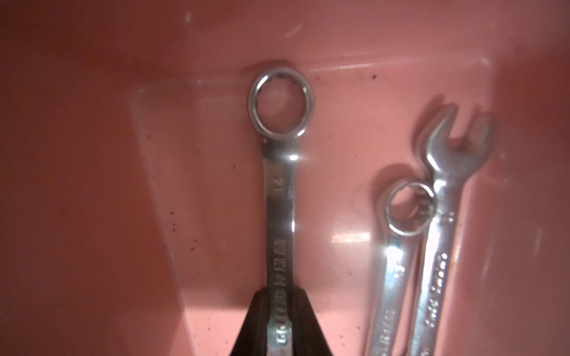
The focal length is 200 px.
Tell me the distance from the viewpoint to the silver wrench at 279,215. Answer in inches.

3.2 in.

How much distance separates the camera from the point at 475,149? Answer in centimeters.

7.5 cm.

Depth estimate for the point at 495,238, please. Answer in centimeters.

7.8 cm.

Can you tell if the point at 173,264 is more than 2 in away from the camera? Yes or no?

Yes.

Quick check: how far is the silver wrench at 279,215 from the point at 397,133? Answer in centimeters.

5.5 cm.

